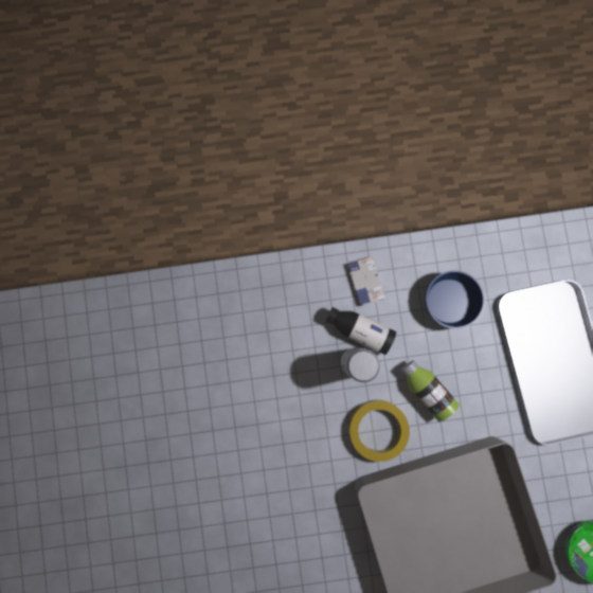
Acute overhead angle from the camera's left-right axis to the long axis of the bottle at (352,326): 25 degrees
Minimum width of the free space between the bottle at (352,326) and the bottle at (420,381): 1.6 in
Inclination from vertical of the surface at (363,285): 90 degrees
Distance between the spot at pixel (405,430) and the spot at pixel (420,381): 3.7 in
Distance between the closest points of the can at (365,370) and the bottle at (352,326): 0.3 in
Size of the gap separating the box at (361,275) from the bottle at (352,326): 0.7 in
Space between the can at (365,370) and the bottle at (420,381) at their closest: 2.2 in
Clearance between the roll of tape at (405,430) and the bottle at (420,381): 1.4 in
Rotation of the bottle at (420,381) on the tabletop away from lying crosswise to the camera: 49 degrees
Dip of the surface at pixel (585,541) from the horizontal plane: 0 degrees
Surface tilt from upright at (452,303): 90 degrees
